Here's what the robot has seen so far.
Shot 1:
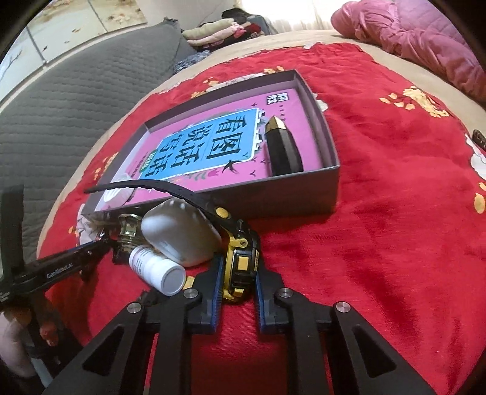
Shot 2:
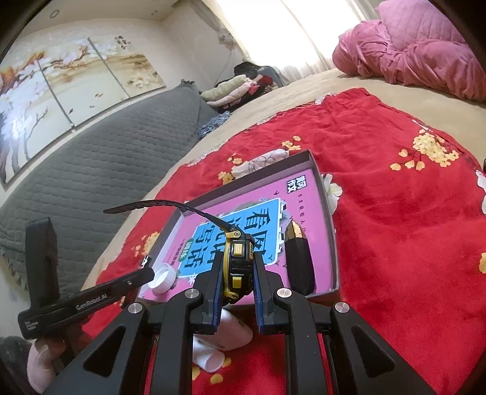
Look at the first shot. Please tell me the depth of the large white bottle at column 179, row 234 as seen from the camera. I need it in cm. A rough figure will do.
11

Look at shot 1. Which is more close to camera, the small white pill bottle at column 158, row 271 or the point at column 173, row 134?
small white pill bottle at column 158, row 271

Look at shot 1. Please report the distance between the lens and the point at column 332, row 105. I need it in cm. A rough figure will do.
18

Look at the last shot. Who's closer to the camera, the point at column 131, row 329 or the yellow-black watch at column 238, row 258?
point at column 131, row 329

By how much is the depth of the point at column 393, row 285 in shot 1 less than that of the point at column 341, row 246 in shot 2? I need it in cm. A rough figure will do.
9

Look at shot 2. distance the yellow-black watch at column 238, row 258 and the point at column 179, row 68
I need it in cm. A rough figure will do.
270

